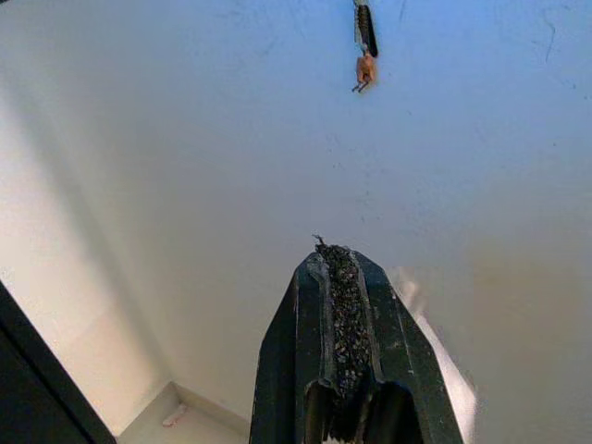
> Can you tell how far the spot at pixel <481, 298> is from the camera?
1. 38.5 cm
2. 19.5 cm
1.
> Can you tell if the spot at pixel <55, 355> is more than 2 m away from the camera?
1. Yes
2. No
2.
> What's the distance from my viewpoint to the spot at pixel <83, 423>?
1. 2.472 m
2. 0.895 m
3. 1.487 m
2.
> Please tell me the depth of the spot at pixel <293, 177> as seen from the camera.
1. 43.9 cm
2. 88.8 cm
1.
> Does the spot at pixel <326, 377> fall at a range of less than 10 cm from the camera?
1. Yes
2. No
1.
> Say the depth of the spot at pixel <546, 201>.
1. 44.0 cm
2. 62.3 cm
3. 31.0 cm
3.
